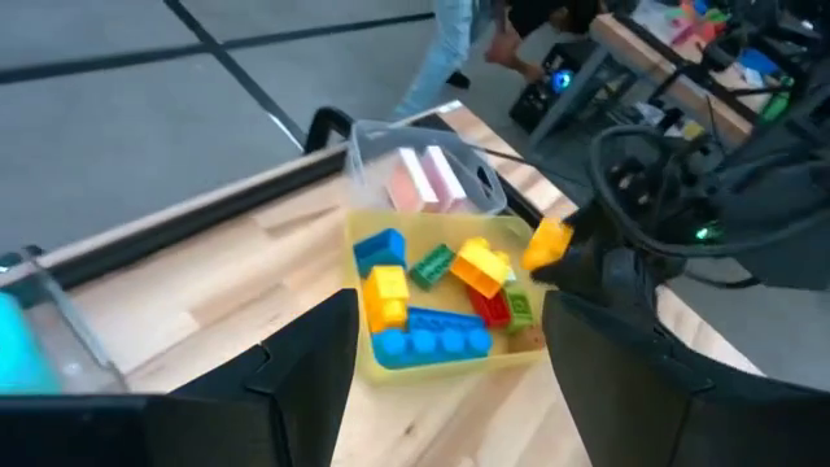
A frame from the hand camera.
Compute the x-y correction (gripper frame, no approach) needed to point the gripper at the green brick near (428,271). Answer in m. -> 0.002 right, 0.159 down
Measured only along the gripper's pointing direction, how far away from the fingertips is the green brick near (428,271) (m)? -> 0.372
